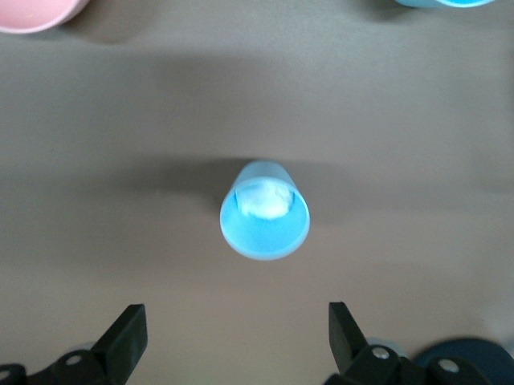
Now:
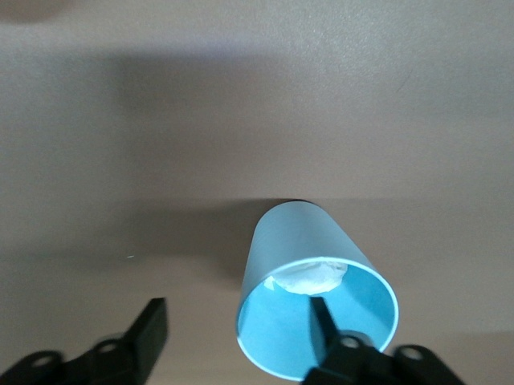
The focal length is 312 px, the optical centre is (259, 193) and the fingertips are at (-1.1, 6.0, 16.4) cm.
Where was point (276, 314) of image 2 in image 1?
[248, 227]
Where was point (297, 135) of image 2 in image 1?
[274, 113]
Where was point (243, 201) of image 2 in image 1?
[234, 158]
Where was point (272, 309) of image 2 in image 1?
[246, 224]
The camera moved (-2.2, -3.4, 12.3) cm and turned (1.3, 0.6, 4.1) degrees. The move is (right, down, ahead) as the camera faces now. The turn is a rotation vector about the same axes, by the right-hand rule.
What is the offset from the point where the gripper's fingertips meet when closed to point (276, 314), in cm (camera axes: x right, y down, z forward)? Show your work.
In image 1: (248, 227)
Lens distortion: small
With the camera's turn undone = (248, 227) rotated by (-1.3, -0.6, -4.1) degrees = (247, 235)
Shift in y = 235 − 314 = -79 px
Pixels from centre = 235 − 193 = 42 px
Depth = (focal length × move down − pixels from centre × move ahead) ÷ shift = (312 × (-3.4) − 42 × 12.3) ÷ (-79) = (-1060.8 − 516.6) ÷ (-79) = -1577.4 ÷ (-79) = 20.0 cm
Right of the camera = (x − centre x) × depth ÷ focal length = (276 − 259) × 20.0 ÷ 312 = 1.1 cm
Down from the camera = (y − centre y) × depth ÷ focal length = (314 − 193) × 20.0 ÷ 312 = 7.8 cm
From the fingertips = (right, down, depth) − fingertips = (1.1, 7.8, 20.0) − (-1.1, 6.0, 16.4) = (2.2, 1.8, 3.6) cm
Between the fingers? no
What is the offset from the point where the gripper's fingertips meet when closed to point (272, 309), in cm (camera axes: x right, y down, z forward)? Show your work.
In image 1: (246, 224)
Lens distortion: small
With the camera's turn undone = (246, 224) rotated by (-1.3, -0.6, -4.1) degrees = (245, 232)
Shift in y = 232 − 309 = -77 px
Pixels from centre = 232 − 193 = 39 px
Depth = (focal length × move down − pixels from centre × move ahead) ÷ shift = (312 × (-3.4) − 39 × 12.3) ÷ (-77) = (-1060.8 − 479.7) ÷ (-77) = -1540.5 ÷ (-77) = 20.0 cm
Right of the camera = (x − centre x) × depth ÷ focal length = (272 − 259) × 20.0 ÷ 312 = 0.8 cm
Down from the camera = (y − centre y) × depth ÷ focal length = (309 − 193) × 20.0 ÷ 312 = 7.4 cm
From the fingertips = (right, down, depth) − fingertips = (0.8, 7.4, 20.0) − (-1.1, 6.0, 16.4) = (1.9, 1.4, 3.6) cm
Between the fingers? no
